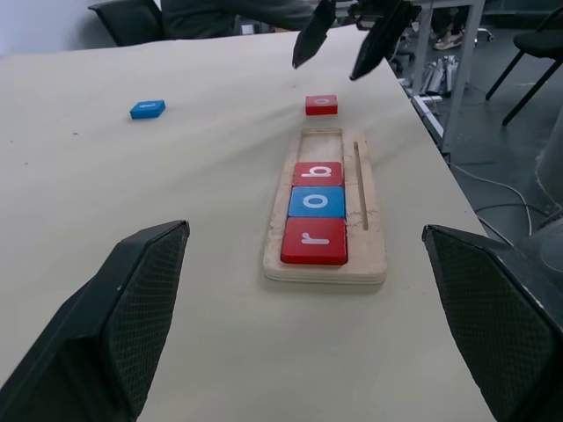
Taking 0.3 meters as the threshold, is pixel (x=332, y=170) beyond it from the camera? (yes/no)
No.
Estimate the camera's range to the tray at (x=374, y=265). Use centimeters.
16.5 centimeters.
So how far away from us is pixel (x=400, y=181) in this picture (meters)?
0.231 meters.
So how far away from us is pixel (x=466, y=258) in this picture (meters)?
0.080 meters.
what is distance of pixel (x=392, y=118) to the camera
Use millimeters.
312 millimeters.
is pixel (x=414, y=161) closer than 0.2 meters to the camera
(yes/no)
No.
